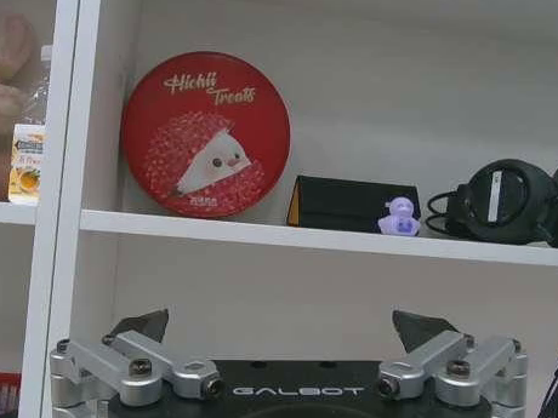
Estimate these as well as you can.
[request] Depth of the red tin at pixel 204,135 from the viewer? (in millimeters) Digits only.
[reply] 605
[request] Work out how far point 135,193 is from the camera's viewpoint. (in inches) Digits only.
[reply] 25.9
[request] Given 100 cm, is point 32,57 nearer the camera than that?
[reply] yes
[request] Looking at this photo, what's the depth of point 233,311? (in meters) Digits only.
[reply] 0.685
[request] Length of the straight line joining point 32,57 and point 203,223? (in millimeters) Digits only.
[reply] 392
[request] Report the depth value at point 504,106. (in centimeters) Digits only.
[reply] 76.6
